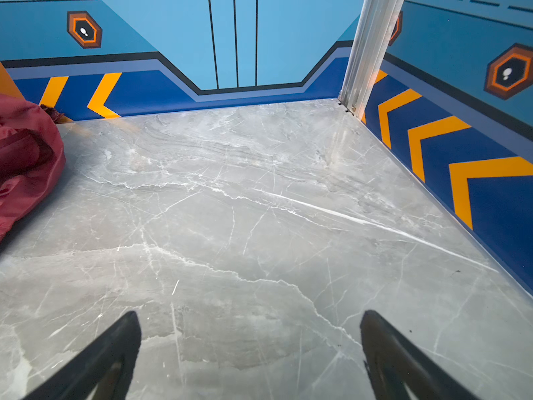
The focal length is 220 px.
Q1. Along the line the hand is pointing, how far ahead of the fingertips does the red cloth at (x=1, y=152) lie? Tell me briefly.
A1. Approx. 177 mm.

Q2. Relative to the gripper's current aim, how far over and up or down is the red cloth at (x=1, y=152)? Answer in a sentence.
A2. Slide 267 mm to the left and 16 mm up.

